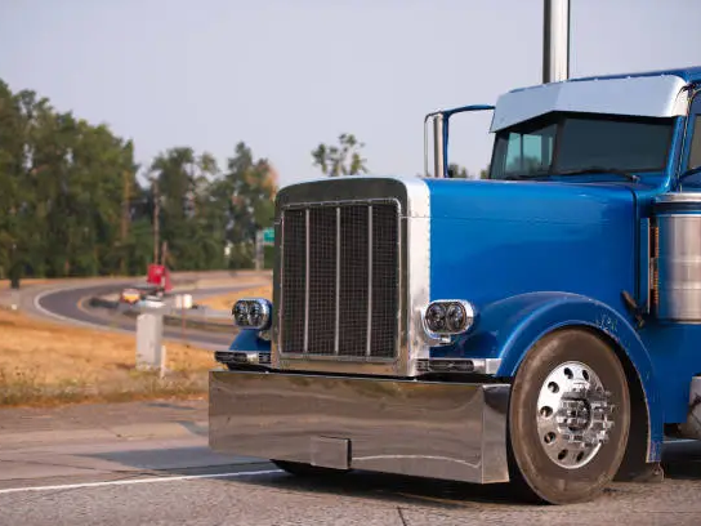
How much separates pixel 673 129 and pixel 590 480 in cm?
259

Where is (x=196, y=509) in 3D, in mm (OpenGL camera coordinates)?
(-902, -1446, -7684)

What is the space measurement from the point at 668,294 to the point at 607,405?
3.11 feet

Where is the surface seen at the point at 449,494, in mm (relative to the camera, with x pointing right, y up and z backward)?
(634, -1488, -8454)

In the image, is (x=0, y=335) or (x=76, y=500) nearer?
(x=76, y=500)

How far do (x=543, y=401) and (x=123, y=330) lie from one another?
53243 millimetres

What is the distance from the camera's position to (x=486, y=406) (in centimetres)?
743

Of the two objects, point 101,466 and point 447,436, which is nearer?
point 447,436

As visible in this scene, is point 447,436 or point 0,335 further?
point 0,335

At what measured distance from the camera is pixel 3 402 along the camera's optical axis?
15.4 m

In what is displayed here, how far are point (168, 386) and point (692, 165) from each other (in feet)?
34.2

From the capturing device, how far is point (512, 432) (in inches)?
298

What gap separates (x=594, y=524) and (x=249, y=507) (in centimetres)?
203

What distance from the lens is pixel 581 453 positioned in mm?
7952

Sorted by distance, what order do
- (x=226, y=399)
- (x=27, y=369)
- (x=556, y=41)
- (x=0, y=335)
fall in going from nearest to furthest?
(x=226, y=399) → (x=556, y=41) → (x=27, y=369) → (x=0, y=335)

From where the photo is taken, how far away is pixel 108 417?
1412 cm

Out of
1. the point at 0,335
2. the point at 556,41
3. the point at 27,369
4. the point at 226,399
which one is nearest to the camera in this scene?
the point at 226,399

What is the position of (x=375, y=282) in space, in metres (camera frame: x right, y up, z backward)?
(0.16, -0.12, -8.13)

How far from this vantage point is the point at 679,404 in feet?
28.6

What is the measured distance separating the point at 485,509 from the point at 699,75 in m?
3.44

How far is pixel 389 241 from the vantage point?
807 centimetres

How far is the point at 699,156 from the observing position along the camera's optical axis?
8984mm

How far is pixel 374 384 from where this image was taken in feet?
26.0
